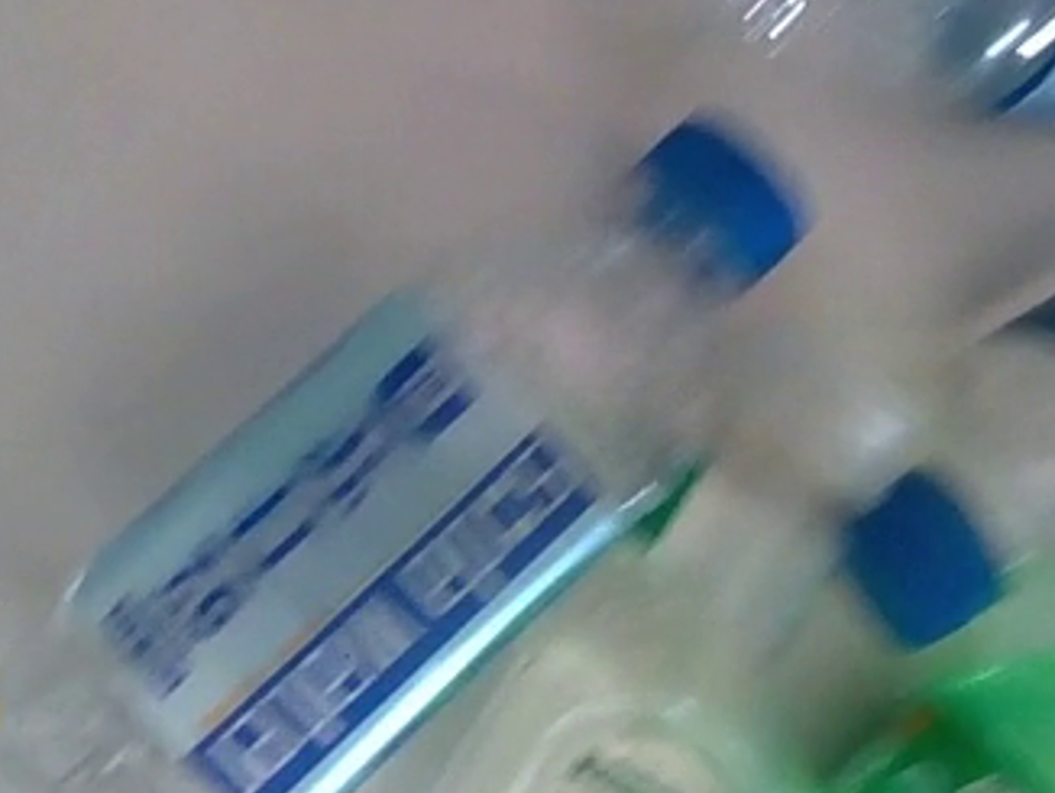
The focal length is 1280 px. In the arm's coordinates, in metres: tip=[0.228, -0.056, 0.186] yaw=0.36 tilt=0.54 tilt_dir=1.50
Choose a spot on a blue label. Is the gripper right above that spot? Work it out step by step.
Blue label: pixel (370, 555)
Spot straight below the gripper: (367, 461)
Error right in the image: about 0.001 m
Error up in the image: about -0.015 m
Image right, in the arm's axes = (cos(yaw), sin(yaw)) = (cos(0.36), sin(0.36)) = (0.936, 0.352)
Image up, in the arm's axes = (-sin(yaw), cos(yaw)) = (-0.352, 0.936)
Move = error right * image right + error up * image up = 0.001 * (0.936, 0.352) + (-0.015) * (-0.352, 0.936) = (0.006, -0.014) m
Goal = tip + move = (0.228, -0.056) + (0.006, -0.014) = (0.234, -0.070) m
Length of the move = sqrt(0.006^2 + (-0.014)^2) = 0.015 m
Lined up (within 0.02 m)? 0.015 < 0.02, so yes
